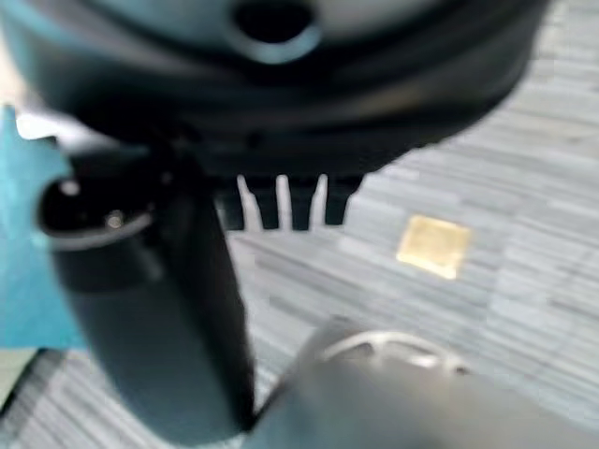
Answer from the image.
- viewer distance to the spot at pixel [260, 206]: 5 inches
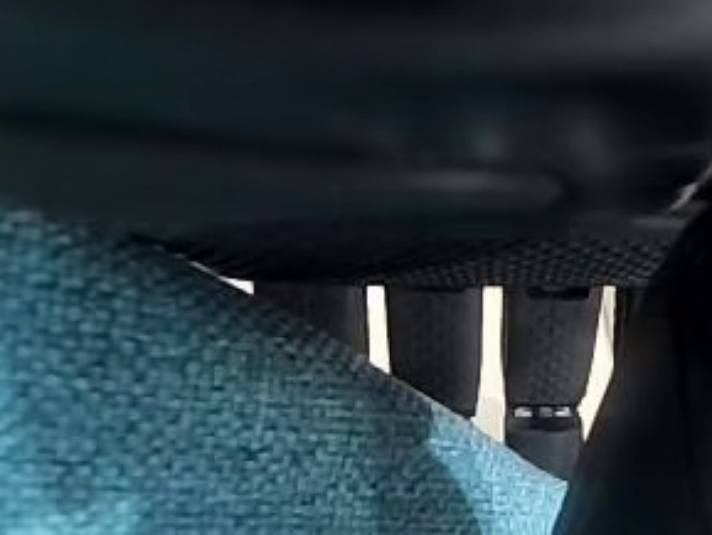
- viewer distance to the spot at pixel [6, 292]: 3 inches
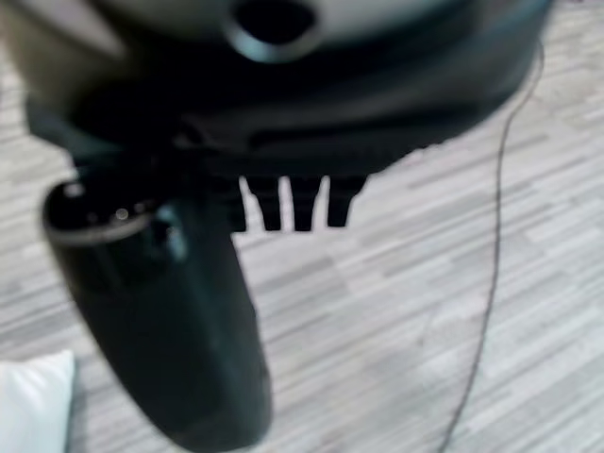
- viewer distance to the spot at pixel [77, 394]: 22 inches
